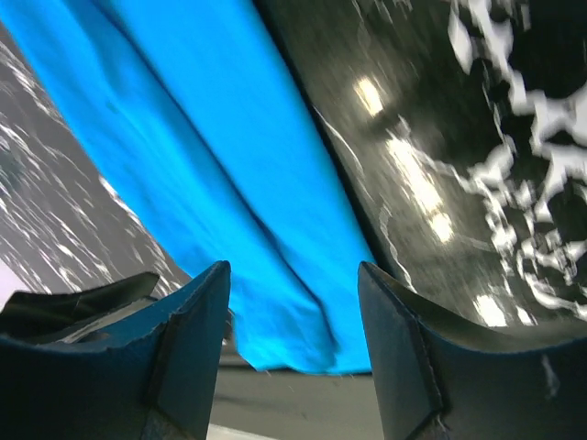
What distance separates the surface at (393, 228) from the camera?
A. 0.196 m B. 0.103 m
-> A
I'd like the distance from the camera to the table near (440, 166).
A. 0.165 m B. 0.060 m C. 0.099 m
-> A
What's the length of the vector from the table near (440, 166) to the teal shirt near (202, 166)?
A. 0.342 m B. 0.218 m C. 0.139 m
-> C
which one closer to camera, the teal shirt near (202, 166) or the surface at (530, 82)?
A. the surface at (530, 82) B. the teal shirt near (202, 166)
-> A
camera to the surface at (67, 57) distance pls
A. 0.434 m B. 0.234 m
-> B
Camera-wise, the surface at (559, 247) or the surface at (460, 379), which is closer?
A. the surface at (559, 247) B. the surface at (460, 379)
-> B
